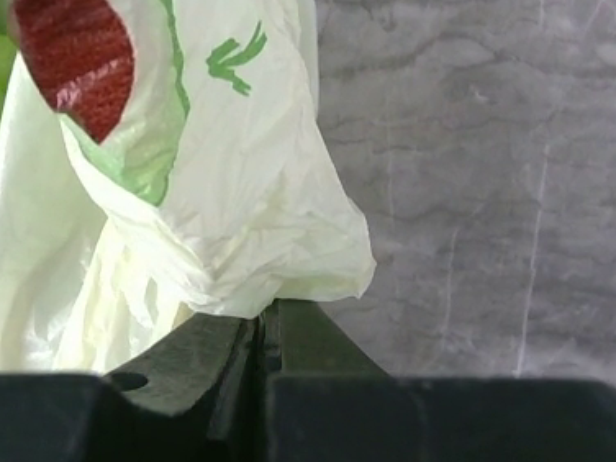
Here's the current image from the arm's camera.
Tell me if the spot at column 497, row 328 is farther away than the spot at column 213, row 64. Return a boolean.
True
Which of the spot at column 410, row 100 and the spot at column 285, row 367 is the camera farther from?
The spot at column 410, row 100.
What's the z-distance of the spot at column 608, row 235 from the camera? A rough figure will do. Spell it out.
One hundred seventy-eight millimetres.
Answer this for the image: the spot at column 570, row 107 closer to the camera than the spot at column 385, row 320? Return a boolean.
True
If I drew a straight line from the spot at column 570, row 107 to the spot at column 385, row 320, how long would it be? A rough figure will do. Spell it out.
Eighty-three millimetres.
